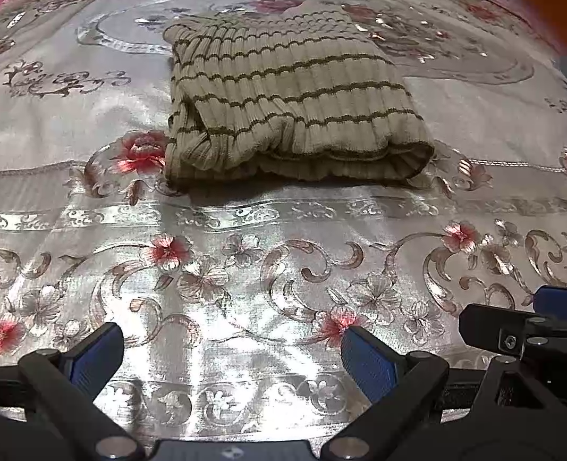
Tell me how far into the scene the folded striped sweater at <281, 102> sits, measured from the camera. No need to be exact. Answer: The depth is 0.25 meters.
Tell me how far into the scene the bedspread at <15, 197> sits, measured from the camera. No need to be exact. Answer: The depth is 0.23 meters.
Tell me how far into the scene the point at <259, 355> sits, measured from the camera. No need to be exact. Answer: The depth is 0.18 meters.
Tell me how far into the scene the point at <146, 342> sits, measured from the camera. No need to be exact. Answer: The depth is 0.17 meters.
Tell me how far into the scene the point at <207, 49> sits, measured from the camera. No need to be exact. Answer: The depth is 0.27 meters.
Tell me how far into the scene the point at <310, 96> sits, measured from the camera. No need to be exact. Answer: The depth is 0.26 meters.
